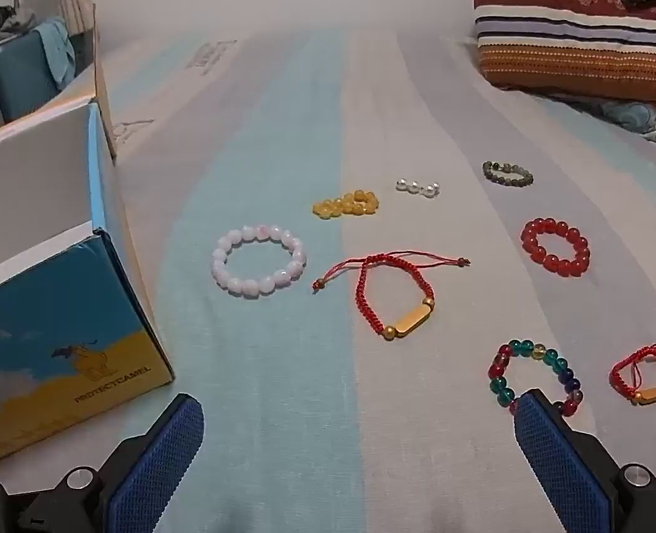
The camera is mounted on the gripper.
Query: Depth order question: does the gold bar @ (414, 319) come after the striped bedsheet @ (298, 446) going away from the camera?
Result: Yes
Query: Need depth of the spot at pixel (539, 14) from the camera. Give it in millimetres. Leave out the unit.
Result: 678
Query: Looking at this photo, what's the depth of the spot at pixel (258, 234)? Give it in millimetres. Leave out the unit.
Result: 310
Query: Estimate the distance between the camera and the spot at pixel (91, 262). Give it in millimetres. Leave out the unit.
Result: 147
Query: If I drew a straight line from the striped bedsheet @ (298, 446) to the gold bar @ (414, 319), how long would it be? Give it in millimetres. Leave out the unit.
Result: 110
Query: Estimate the camera's range to the spot at pixel (481, 80). Give it in millimetres. Leave out the unit.
Result: 811
Query: Of the spot at pixel (400, 318) and the spot at pixel (270, 506), which is a longer way from the camera?
Result: spot at pixel (400, 318)
Query: What's the camera depth reading for the spot at pixel (50, 184)? Give it in millimetres. Leave out the unit.
Result: 297
